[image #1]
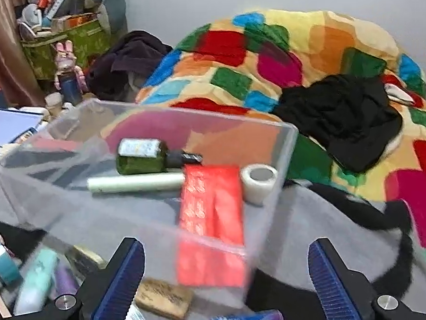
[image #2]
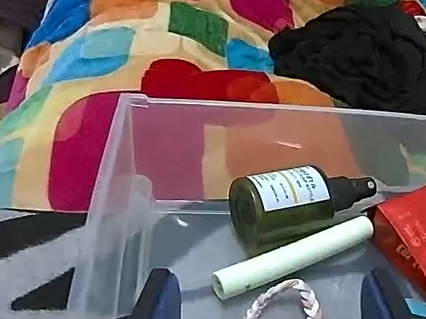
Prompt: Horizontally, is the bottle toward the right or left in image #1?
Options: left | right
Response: left

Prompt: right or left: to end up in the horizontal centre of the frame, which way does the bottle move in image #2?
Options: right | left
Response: left

